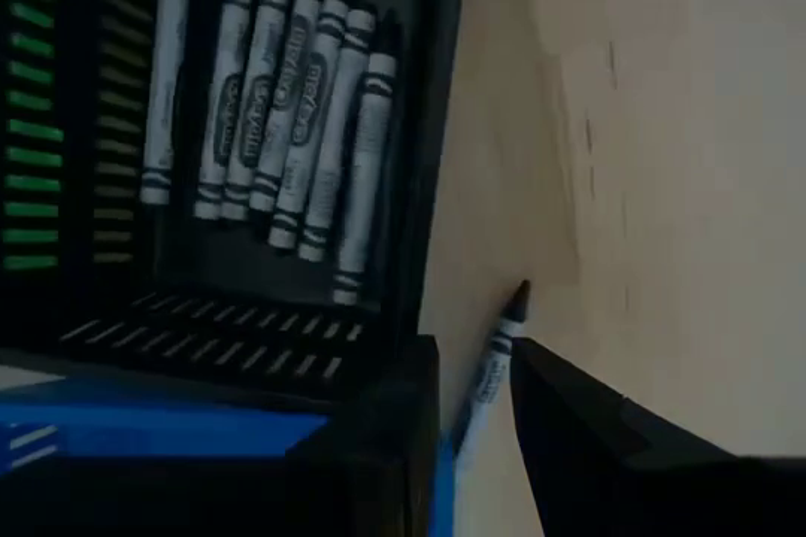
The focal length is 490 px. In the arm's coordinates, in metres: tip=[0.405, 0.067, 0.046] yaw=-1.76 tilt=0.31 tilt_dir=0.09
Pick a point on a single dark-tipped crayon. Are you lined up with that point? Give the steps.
Single dark-tipped crayon: pixel (491, 370)
Spot straight below the gripper: (475, 318)
Offset right in the image ≈ 0.005 m
Offset up in the image ≈ -0.017 m
Image right, in the arm's axes = (cos(yaw), sin(yaw)) = (cos(-1.76), sin(-1.76)) = (-0.188, -0.982)
Image up, in the arm's axes = (-sin(yaw), cos(yaw)) = (0.982, -0.188)
Move = offset right * image right + offset up * image up = 0.005 * (-0.188, -0.982) + (-0.017) * (0.982, -0.188) = (-0.018, -0.002) m
Target = tip + move = (0.405, 0.067) + (-0.018, -0.002) = (0.387, 0.065) m
Length of the move = sqrt((-0.018)^2 + (-0.002)^2) = 0.018 m
Lined up (within 0.02 m)? 0.018 < 0.02, so yes
